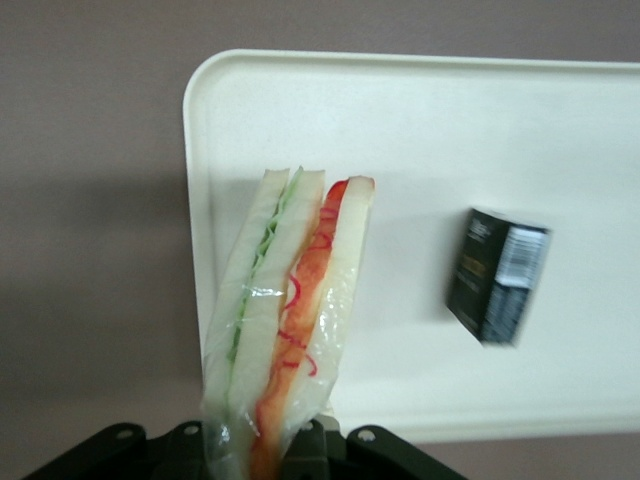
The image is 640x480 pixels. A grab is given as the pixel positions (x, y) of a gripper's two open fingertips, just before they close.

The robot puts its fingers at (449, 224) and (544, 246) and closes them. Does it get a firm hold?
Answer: Yes

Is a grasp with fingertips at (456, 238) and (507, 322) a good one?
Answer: No

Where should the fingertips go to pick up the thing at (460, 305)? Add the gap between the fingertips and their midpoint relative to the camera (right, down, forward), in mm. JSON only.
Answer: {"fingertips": [[440, 230], [549, 248]], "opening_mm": 78, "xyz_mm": [114, -4, 255]}

